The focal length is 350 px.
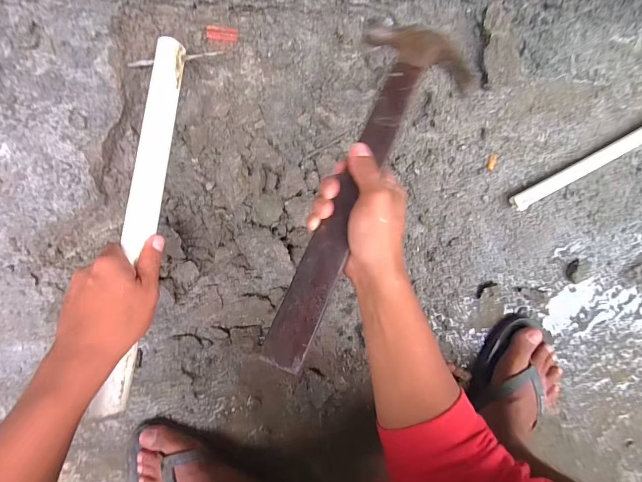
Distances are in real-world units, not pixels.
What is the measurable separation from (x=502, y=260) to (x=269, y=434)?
43.9 cm

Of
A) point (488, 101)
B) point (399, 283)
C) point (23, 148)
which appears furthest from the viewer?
point (488, 101)

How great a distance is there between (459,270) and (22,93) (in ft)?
2.052

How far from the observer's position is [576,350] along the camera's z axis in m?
0.537

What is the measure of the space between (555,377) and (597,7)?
536 millimetres

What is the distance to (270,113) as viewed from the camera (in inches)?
19.21

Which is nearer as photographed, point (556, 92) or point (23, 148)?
point (23, 148)

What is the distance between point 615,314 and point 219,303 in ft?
1.993

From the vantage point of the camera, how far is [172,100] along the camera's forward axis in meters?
0.417

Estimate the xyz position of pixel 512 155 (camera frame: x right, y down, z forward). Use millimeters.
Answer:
(285, -127, 514)

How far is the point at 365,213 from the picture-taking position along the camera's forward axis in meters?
0.295

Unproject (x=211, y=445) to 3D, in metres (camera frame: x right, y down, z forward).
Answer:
(-0.163, 0.304, 0.516)

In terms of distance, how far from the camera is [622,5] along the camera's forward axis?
0.490 metres

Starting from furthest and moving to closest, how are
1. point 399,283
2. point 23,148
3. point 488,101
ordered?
point 488,101 > point 23,148 > point 399,283

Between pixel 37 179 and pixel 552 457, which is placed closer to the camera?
pixel 37 179

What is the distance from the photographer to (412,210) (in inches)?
19.89

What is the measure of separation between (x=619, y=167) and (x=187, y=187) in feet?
2.090

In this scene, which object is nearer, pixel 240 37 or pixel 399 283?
pixel 399 283

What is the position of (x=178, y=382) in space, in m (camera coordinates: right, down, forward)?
(-0.211, 0.208, 0.510)

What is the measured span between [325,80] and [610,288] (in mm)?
535

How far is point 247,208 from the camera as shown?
0.494 m

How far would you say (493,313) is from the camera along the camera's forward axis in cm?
52.5

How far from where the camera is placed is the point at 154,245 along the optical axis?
36.3cm
